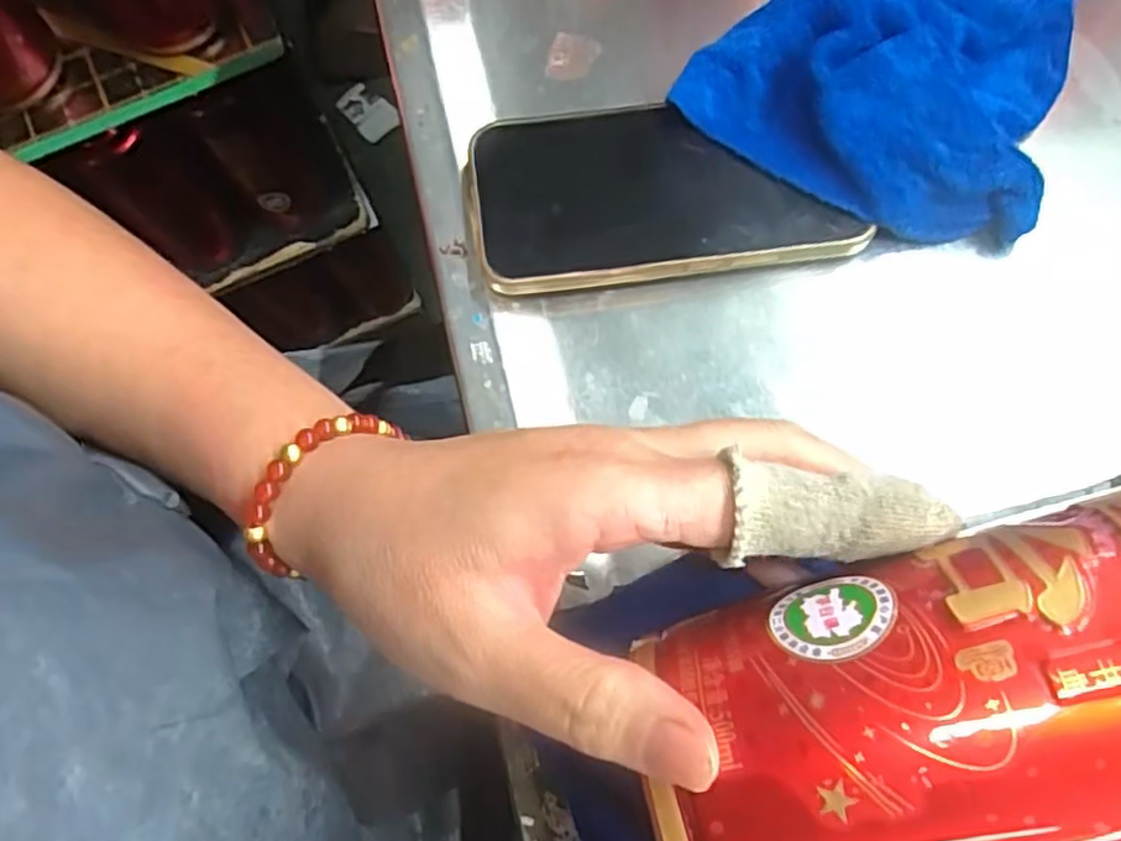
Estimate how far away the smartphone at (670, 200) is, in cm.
30.6
